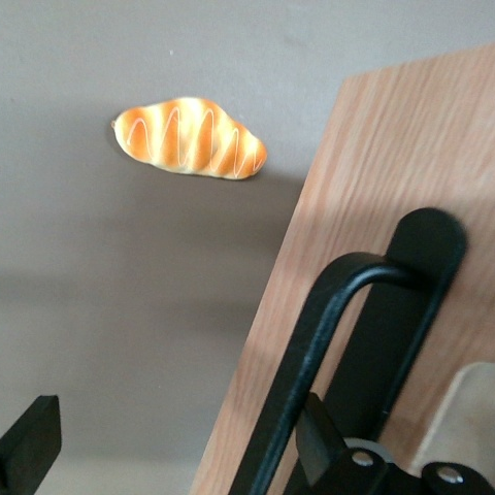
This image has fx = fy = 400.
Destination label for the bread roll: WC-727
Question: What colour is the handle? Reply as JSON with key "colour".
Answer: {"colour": "black"}

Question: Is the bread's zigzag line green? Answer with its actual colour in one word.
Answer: White

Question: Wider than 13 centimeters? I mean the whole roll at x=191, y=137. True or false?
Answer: False.

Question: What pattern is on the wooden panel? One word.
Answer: Woodgrain

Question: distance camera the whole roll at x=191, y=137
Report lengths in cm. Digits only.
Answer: 32.2

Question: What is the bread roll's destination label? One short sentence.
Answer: The bread roll's destination label is WC-727.

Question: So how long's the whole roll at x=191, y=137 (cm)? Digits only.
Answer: 13.1

